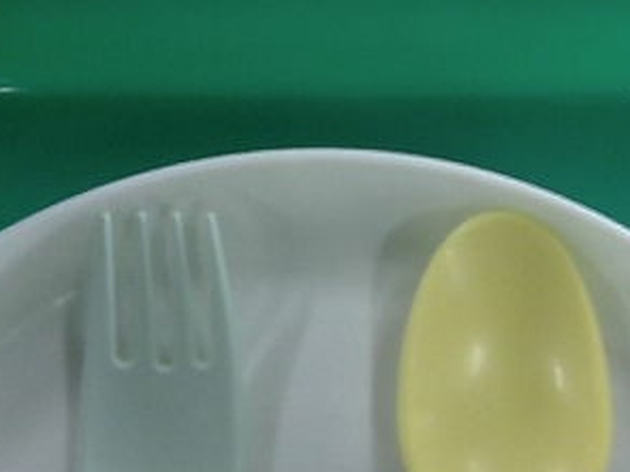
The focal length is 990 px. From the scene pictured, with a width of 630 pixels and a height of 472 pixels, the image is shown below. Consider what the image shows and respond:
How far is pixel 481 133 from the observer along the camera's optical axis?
0.172m

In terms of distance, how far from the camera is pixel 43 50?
0.166 metres

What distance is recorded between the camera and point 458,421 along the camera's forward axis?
152mm

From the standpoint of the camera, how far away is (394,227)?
0.519 ft

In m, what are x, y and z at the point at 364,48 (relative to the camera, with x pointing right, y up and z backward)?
(0.008, 0.031, -0.161)

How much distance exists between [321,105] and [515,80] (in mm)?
34

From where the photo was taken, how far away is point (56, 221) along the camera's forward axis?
152mm

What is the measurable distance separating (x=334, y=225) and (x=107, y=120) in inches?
1.81

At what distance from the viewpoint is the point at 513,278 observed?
0.152 m

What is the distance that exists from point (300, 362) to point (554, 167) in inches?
2.17

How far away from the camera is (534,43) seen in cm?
15.8

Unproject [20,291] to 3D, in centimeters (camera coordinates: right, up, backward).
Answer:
(-4.4, -0.8, -15.8)

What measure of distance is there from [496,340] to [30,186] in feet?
0.274

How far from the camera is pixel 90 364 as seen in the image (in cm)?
16.1

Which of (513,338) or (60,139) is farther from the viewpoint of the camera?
(60,139)

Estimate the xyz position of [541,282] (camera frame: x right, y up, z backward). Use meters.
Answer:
(0.035, -0.007, -0.151)

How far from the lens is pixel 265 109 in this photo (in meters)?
0.175

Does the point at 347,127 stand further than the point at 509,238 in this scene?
Yes

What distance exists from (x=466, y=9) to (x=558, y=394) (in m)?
0.061

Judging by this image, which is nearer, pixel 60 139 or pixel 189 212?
pixel 189 212

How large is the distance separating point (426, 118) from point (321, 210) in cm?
2.9
